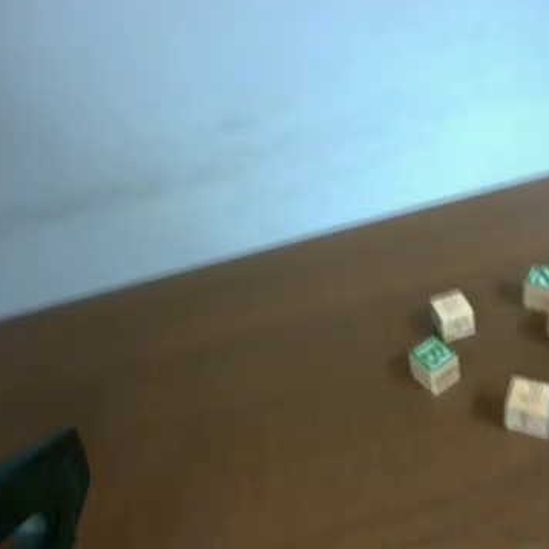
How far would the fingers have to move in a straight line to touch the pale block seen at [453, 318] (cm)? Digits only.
37.5
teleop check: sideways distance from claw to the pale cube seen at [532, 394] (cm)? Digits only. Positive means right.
+15.1
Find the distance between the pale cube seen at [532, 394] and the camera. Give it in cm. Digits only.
37.5
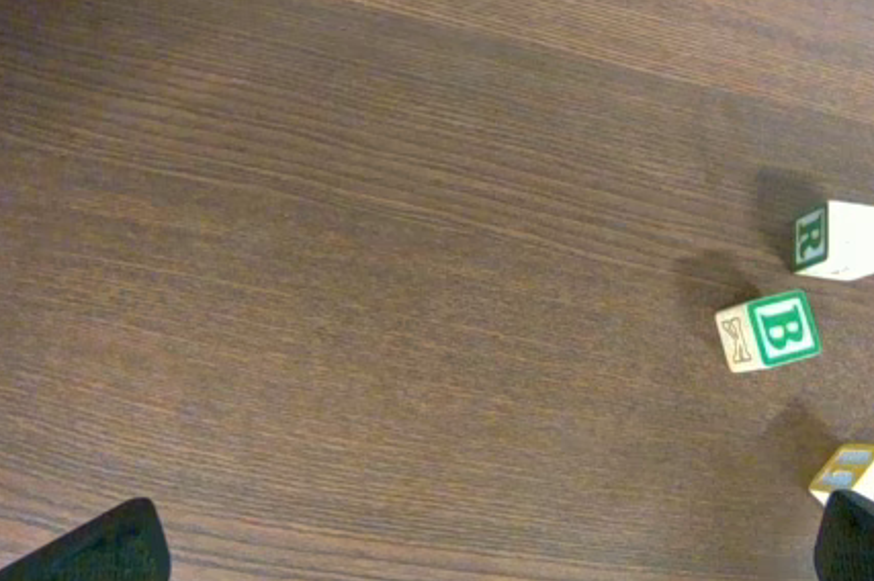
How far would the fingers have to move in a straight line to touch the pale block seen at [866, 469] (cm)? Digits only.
25.6
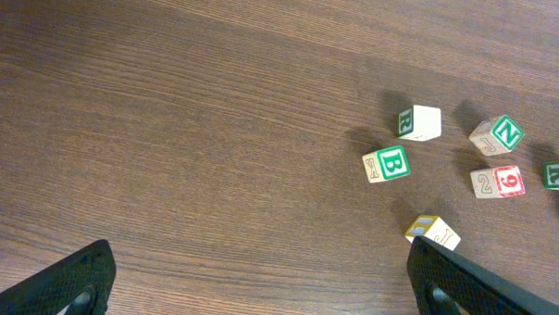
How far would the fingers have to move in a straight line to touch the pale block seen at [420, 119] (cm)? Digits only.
27.4
